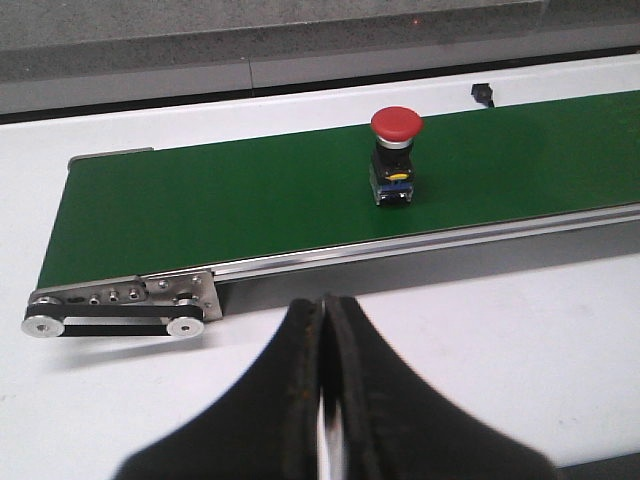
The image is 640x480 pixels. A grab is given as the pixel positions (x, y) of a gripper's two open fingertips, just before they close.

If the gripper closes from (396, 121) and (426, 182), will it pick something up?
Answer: Yes

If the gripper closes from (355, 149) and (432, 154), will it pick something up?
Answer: Yes

